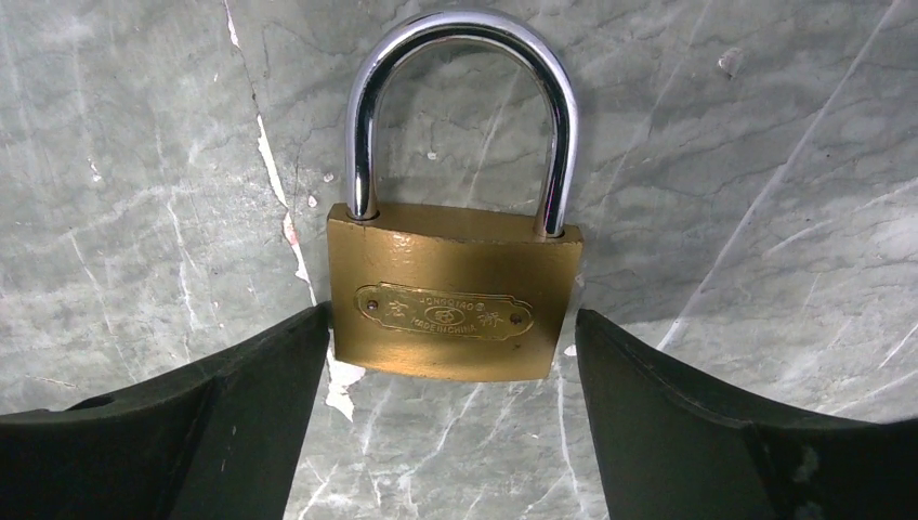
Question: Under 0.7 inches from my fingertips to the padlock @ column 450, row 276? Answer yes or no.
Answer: No.

